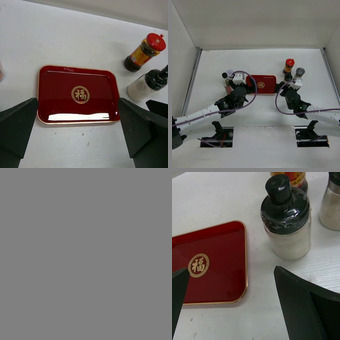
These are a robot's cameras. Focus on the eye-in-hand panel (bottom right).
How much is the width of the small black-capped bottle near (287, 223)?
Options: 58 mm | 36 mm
58 mm

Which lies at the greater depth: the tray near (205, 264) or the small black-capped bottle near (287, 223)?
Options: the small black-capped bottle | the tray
the tray

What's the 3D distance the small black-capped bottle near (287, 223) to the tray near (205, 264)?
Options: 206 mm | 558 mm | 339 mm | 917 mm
206 mm

